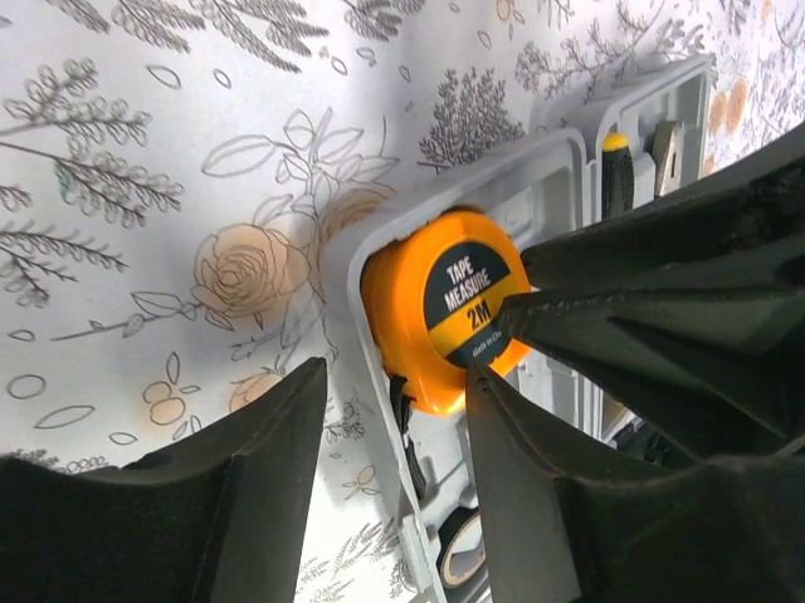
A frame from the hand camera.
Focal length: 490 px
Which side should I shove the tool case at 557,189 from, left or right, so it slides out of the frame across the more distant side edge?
Right
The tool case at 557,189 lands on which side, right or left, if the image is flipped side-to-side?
Left
